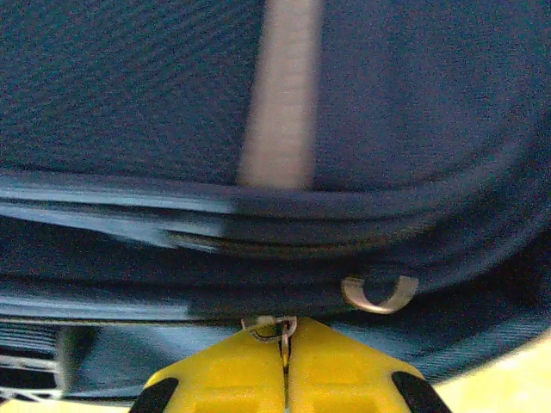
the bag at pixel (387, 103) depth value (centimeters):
9.3
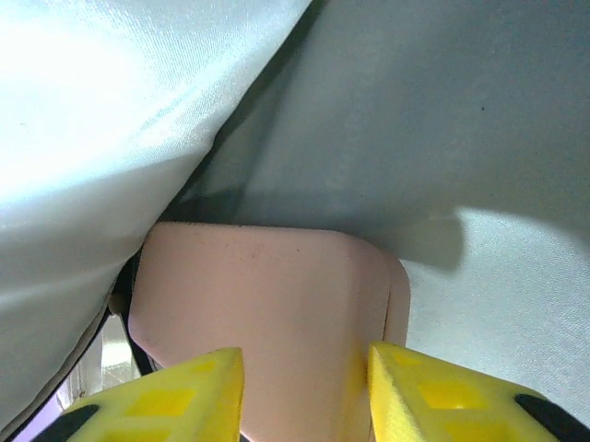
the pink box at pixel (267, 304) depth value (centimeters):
11.2
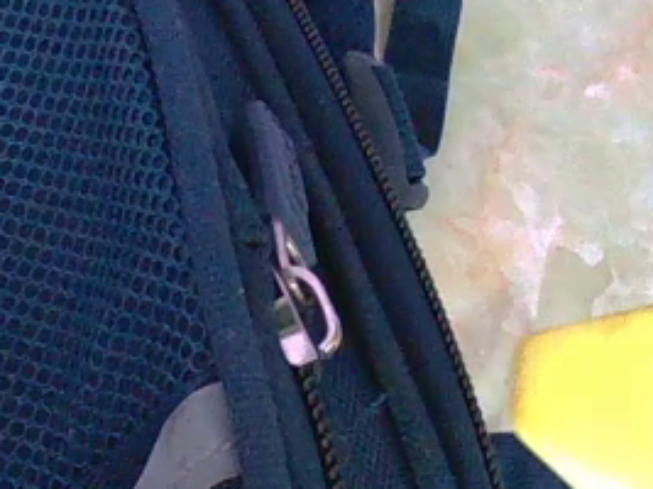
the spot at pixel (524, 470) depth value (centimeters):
30.1
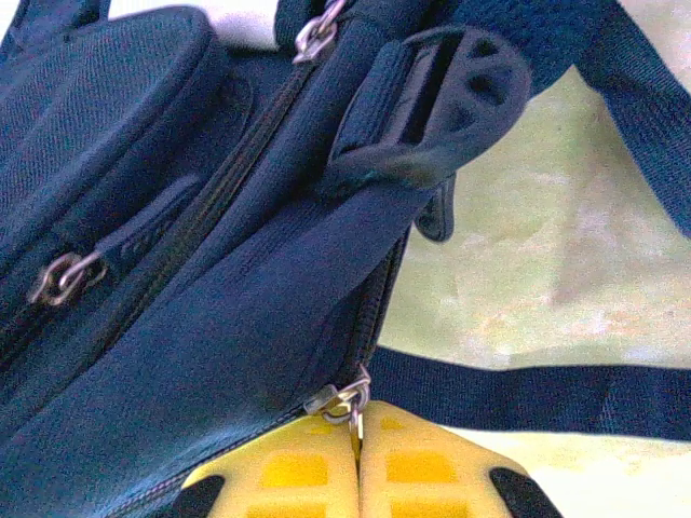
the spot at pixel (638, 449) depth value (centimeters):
14.8
